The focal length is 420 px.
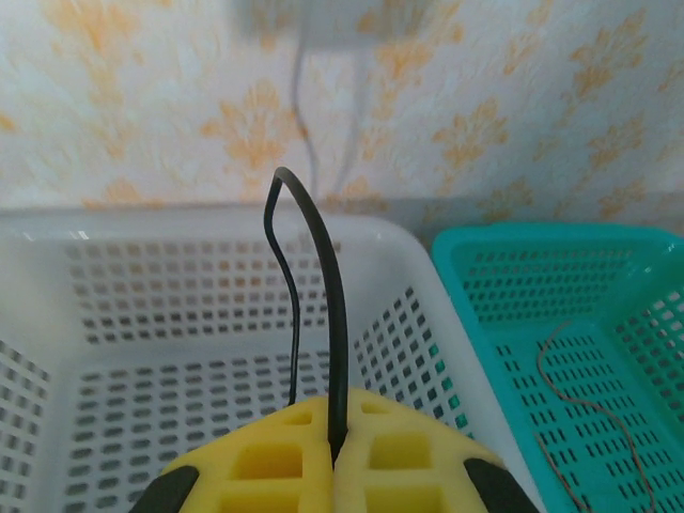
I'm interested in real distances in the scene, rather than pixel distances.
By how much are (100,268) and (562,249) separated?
1.084ft

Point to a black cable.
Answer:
(337, 301)

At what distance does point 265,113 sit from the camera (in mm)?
222

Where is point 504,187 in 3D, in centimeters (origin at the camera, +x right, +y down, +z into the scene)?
(13.4, -5.6, 33.3)

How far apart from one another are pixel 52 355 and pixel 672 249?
48.0cm

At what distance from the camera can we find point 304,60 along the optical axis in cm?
20.6

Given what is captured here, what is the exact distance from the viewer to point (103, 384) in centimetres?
26.9

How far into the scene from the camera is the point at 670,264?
362 mm

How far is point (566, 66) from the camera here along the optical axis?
0.844 feet

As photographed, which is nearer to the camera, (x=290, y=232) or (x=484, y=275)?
(x=290, y=232)

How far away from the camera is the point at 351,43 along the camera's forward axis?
20.6 cm

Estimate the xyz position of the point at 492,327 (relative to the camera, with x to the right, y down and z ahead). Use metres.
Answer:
(0.138, 0.062, 0.373)

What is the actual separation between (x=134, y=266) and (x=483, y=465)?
237 millimetres

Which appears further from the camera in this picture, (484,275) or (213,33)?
(484,275)

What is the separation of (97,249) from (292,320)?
137mm

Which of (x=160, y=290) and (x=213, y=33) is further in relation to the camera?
(x=160, y=290)

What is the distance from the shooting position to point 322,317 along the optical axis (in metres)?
0.320

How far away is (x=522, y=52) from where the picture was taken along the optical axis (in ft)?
0.785
